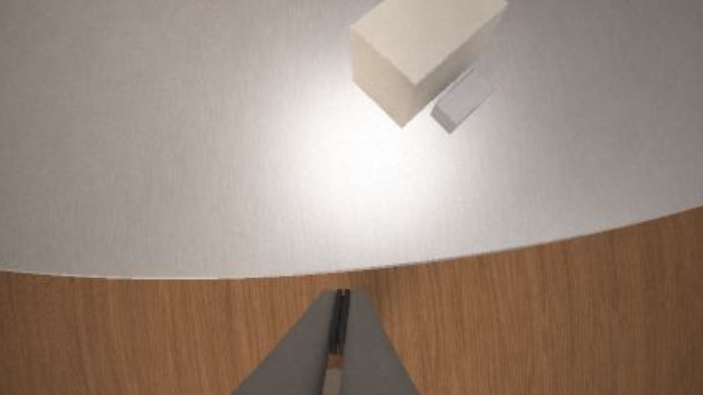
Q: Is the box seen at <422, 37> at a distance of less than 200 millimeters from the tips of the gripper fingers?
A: yes
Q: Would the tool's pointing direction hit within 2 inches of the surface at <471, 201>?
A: no
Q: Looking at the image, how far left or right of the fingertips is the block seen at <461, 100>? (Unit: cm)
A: right by 8.0
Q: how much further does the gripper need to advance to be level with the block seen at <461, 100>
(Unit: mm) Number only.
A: 144
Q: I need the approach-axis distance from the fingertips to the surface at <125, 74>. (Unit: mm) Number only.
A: 179
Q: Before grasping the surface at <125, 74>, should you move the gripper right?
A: no
